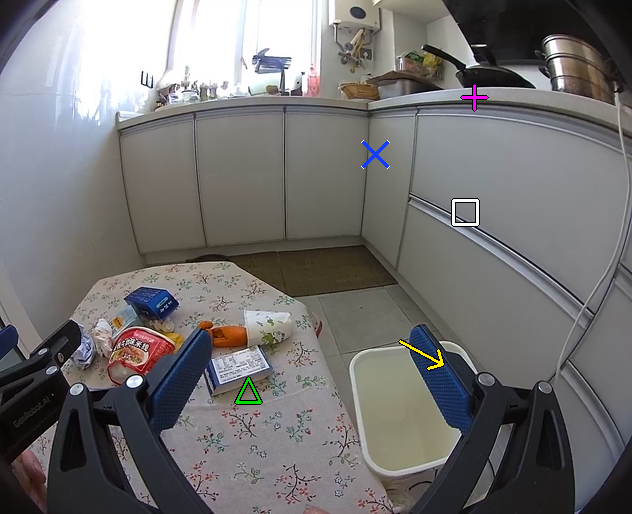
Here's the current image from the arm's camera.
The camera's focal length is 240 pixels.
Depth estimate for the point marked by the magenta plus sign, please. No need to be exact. The point marked by the magenta plus sign sits about 40 centimeters away.
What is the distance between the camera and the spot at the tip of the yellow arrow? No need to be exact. It's roughly 8 centimeters from the lens.
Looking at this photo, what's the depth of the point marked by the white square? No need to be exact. Approximately 56 centimeters.
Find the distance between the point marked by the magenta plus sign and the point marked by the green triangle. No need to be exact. Roughly 78 centimeters.
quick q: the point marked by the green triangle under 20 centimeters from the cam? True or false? false
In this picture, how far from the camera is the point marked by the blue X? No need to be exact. I'd estimate 101 centimeters.
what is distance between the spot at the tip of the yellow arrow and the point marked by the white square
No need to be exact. Around 63 centimeters, point to point.
